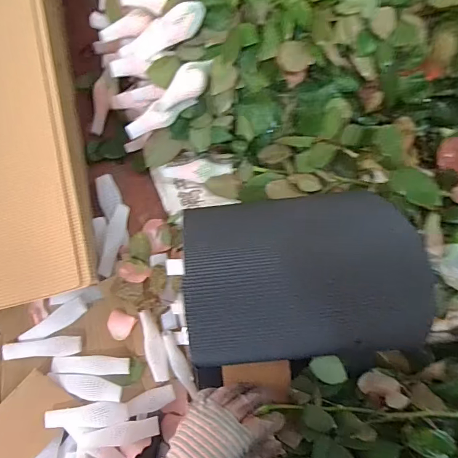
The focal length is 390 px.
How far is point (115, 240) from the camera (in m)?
0.530
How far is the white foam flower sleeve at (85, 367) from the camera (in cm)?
49.7
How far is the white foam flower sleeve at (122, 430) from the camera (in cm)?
48.9
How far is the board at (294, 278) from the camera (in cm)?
39.3
